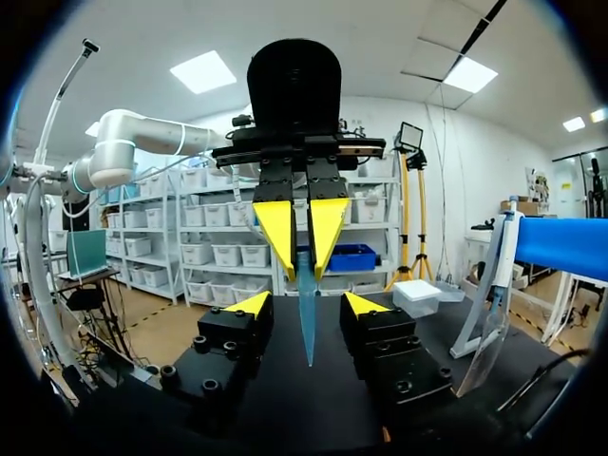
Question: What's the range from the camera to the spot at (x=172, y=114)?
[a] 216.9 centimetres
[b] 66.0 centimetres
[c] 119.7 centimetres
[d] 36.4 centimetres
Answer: [a] 216.9 centimetres

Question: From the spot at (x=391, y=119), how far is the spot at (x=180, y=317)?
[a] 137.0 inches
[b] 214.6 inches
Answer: [a] 137.0 inches

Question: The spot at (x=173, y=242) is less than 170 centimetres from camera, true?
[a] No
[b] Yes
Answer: [a] No

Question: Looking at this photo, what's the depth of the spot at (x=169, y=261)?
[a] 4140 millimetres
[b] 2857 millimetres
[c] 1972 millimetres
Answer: [c] 1972 millimetres

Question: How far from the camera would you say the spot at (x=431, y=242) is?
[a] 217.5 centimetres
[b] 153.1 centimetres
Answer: [a] 217.5 centimetres

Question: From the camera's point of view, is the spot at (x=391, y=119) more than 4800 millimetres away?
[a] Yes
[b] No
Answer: [b] No

